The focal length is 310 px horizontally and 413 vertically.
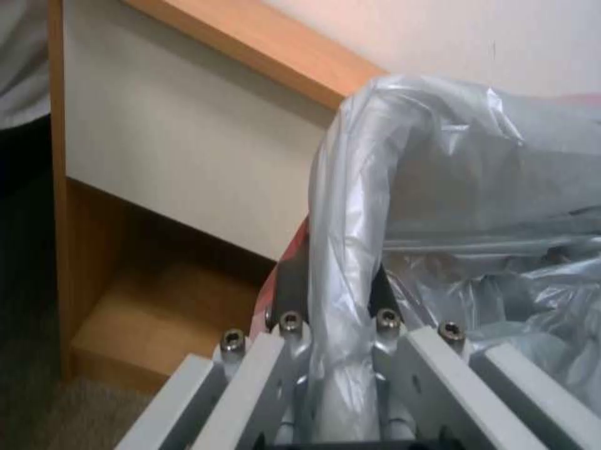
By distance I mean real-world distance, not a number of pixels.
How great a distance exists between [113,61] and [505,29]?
0.635 m

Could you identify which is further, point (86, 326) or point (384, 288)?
point (86, 326)

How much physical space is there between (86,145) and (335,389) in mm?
326

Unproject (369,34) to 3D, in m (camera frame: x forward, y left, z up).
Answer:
(0.559, -0.125, 0.268)

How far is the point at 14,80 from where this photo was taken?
317mm

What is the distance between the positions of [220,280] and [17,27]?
15.76 inches

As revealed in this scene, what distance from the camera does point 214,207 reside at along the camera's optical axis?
33.5cm

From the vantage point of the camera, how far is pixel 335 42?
1.816ft

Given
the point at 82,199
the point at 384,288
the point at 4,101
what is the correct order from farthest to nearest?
the point at 82,199
the point at 4,101
the point at 384,288

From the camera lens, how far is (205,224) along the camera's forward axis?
1.124 ft

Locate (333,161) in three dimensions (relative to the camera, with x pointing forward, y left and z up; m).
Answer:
(0.126, -0.013, 0.021)

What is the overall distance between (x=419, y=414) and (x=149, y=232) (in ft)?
2.039

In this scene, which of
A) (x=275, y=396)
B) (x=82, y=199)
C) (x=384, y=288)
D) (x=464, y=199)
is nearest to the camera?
(x=275, y=396)

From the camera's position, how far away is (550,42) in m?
0.566

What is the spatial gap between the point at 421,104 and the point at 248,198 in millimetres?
221

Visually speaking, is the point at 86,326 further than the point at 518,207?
Yes

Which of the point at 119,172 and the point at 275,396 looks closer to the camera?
the point at 275,396

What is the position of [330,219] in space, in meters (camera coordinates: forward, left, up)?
(0.116, -0.011, 0.003)

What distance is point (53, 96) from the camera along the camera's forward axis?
287 millimetres

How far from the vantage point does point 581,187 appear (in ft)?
0.540

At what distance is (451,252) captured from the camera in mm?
188

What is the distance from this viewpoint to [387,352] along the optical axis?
0.100 m

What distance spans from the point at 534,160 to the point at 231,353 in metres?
0.162
